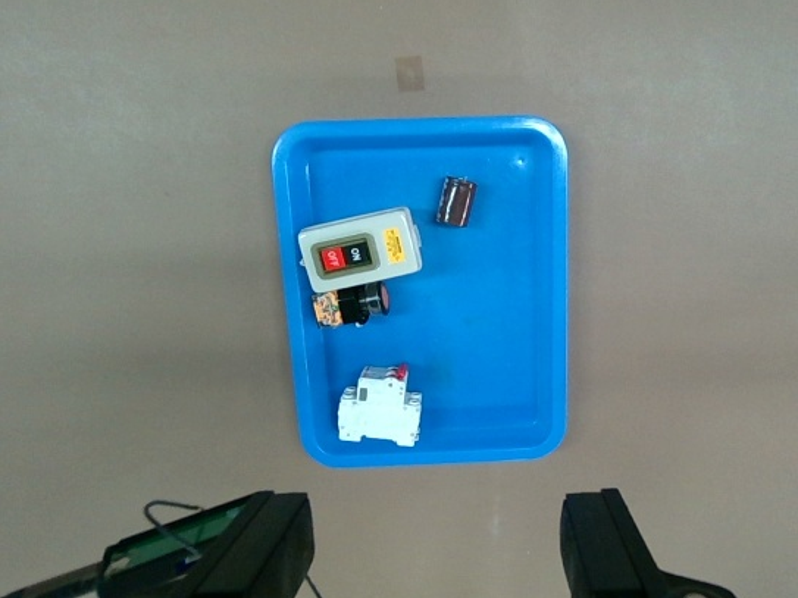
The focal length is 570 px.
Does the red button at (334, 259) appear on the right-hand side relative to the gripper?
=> No
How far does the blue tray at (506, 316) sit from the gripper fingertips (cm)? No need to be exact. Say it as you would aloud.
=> Forty-one centimetres
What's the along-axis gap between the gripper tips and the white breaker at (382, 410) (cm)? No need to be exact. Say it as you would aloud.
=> Thirty-eight centimetres
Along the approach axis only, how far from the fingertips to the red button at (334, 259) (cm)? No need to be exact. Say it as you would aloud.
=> Thirty-four centimetres
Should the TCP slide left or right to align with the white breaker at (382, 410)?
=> Left
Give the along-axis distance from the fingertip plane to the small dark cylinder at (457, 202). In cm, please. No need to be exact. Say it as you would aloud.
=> Thirty-seven centimetres
